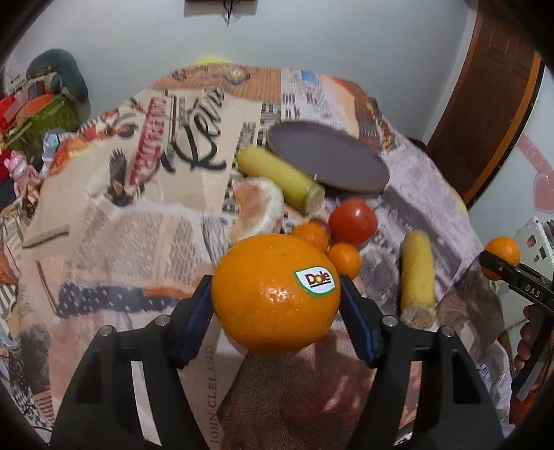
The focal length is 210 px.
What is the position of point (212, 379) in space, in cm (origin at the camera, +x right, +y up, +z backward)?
(-4.4, -10.6, -11.0)

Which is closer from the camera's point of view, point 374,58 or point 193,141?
point 193,141

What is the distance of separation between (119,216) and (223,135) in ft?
0.650

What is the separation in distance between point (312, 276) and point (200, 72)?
56.3 cm

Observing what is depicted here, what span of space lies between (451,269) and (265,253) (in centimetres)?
27.4

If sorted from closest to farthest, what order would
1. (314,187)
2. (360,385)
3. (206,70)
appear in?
1. (360,385)
2. (314,187)
3. (206,70)

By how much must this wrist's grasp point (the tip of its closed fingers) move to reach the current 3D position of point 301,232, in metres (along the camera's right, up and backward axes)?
(0.021, 0.027, -0.048)

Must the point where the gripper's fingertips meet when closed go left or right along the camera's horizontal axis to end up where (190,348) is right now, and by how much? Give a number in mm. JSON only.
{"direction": "left", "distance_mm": 32}

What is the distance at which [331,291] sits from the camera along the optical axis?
8.6cm

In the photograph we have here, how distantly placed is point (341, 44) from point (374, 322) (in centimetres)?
157.5

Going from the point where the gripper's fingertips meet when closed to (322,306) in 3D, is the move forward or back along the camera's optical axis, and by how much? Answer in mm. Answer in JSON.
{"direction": "back", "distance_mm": 49}

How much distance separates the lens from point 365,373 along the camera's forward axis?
0.387ft

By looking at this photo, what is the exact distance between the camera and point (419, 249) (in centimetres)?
18.6

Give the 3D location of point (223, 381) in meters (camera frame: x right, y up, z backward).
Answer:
(-0.036, -0.106, -0.110)

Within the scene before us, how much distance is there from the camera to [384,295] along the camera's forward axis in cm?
17.1

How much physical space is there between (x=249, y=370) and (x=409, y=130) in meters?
2.320

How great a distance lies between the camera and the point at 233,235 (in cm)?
17.1

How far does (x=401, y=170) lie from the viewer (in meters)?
0.333

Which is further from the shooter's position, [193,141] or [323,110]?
[323,110]

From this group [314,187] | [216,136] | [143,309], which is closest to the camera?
[143,309]

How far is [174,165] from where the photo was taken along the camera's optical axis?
0.782ft

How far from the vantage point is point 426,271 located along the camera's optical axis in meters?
0.163

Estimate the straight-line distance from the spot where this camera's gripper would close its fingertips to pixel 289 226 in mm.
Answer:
91

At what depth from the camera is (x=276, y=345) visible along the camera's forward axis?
79 mm

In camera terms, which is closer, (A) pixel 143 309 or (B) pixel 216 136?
(A) pixel 143 309

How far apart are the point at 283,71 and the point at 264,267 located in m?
0.671

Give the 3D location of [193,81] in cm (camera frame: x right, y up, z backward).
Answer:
(-19.9, 33.8, -39.5)
